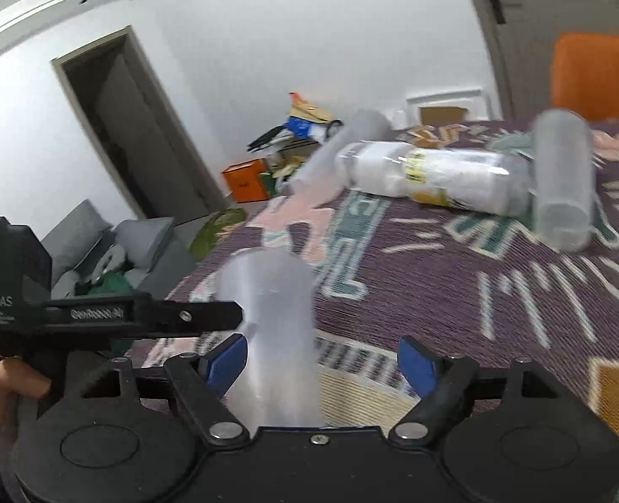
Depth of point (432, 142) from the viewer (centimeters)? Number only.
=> 47.4
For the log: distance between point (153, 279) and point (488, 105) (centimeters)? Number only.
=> 198.1
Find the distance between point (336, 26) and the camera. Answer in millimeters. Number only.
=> 1493
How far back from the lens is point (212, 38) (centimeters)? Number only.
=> 185.5
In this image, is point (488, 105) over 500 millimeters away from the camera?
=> yes
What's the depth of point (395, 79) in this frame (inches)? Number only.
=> 61.8
